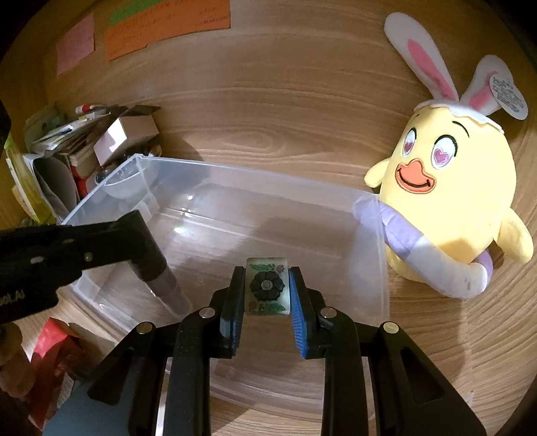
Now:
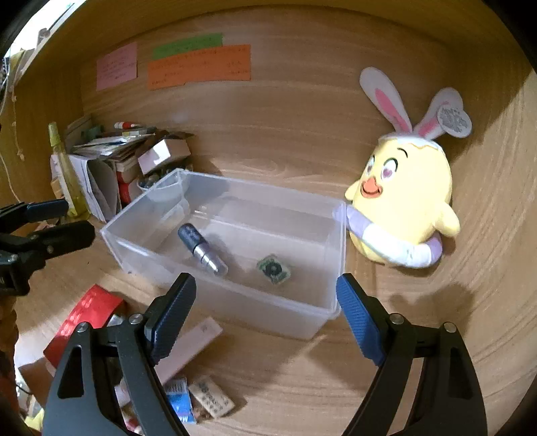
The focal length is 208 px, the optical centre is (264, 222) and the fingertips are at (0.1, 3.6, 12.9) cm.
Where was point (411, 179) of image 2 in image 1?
[473, 169]
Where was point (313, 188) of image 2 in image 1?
[321, 171]
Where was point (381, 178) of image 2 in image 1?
[431, 163]
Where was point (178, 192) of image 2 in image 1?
[141, 184]
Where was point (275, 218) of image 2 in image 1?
[270, 214]
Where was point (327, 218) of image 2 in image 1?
[344, 214]
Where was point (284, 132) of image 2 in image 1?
[280, 95]
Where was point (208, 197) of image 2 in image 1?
[183, 187]
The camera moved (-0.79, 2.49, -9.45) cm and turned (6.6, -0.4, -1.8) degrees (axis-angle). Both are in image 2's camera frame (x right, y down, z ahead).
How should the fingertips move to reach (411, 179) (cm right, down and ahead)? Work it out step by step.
In image 1: (473, 169)
Lens distortion: too large to triangulate
Estimated depth ≈ 18.1 cm
Right of the camera ≈ 16.0 cm
Down from the camera ≈ -4.7 cm
From the fingertips = (right, down, depth) - fingertips = (16.0, -4.7, 18.1) - (0.1, 3.6, 12.9) = (15.9, -8.3, 5.2) cm
Would the fingertips close on that exact spot? no
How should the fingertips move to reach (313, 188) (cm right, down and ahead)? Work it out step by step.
In image 1: (321, 171)
Lens distortion: too large to triangulate
Estimated depth ≈ 36.5 cm
Right of the camera ≈ 8.8 cm
Down from the camera ≈ -6.1 cm
From the fingertips = (right, down, depth) - fingertips = (8.8, -6.1, 36.5) - (0.1, 3.6, 12.9) = (8.7, -9.7, 23.6) cm
Would the fingertips close on that exact spot? no
